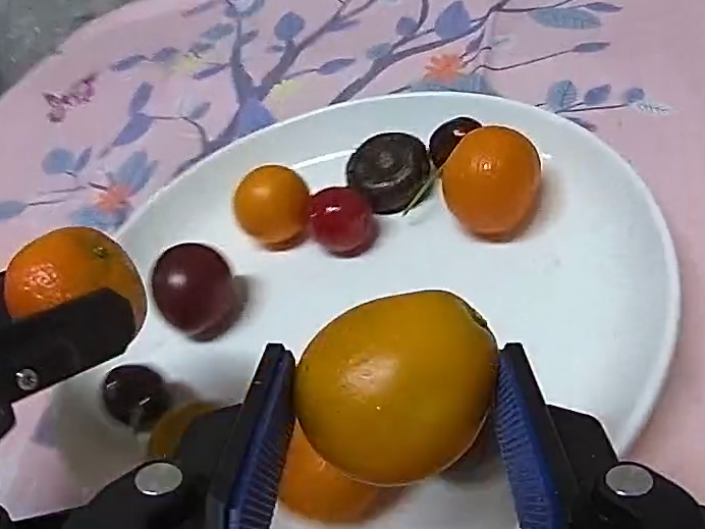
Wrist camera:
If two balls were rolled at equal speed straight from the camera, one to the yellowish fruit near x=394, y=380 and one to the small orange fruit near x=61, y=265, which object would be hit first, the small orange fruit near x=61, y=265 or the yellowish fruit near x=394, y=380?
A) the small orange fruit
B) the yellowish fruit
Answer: B
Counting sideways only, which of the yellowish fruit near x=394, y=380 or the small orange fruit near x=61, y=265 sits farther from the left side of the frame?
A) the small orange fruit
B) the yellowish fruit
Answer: B
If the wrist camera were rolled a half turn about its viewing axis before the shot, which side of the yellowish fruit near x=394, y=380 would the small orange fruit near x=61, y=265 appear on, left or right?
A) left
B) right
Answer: B
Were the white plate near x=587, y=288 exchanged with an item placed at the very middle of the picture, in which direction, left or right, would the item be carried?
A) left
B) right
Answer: B
